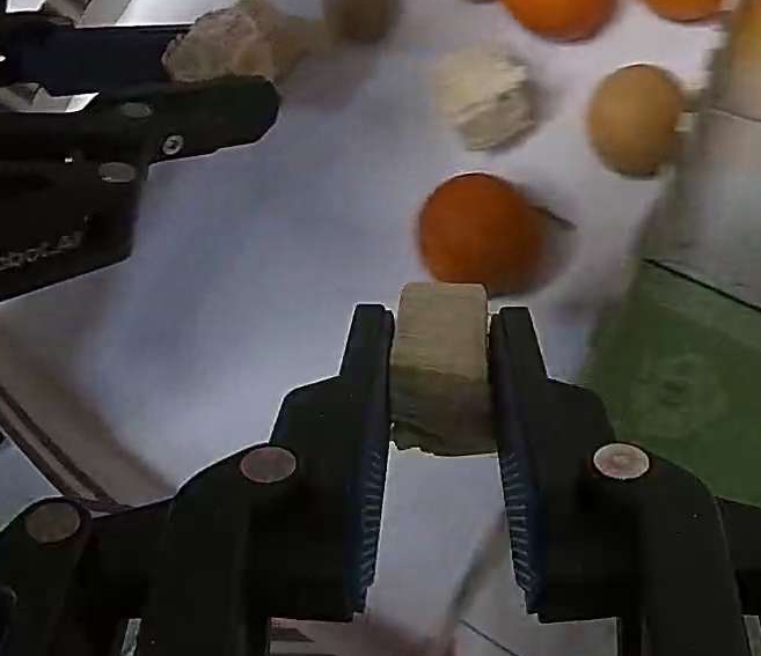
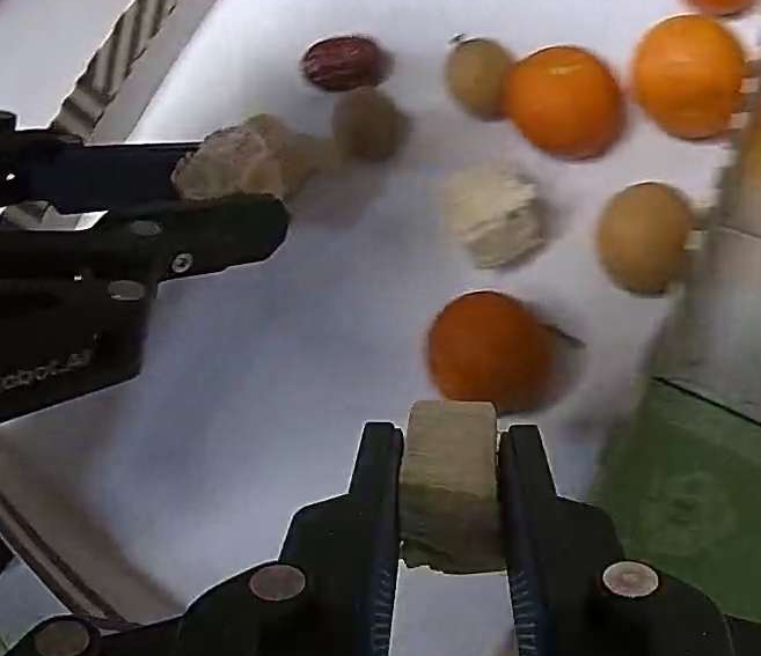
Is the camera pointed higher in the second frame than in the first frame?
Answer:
Yes.
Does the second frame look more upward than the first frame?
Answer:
Yes.
